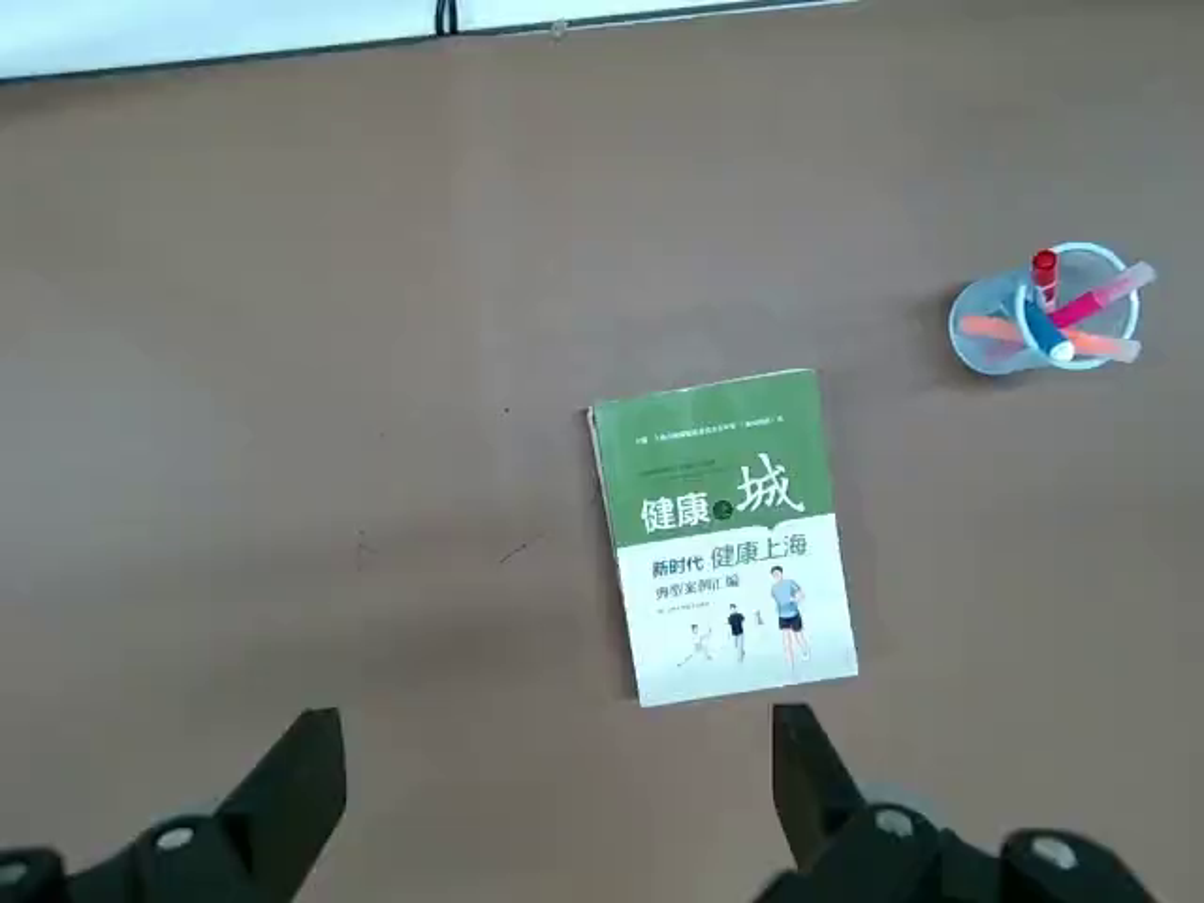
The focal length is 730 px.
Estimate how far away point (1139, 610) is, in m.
0.618
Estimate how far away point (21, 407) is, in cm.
58.1
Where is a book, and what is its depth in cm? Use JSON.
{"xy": [712, 471], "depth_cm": 55.9}
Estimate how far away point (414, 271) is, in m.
0.592
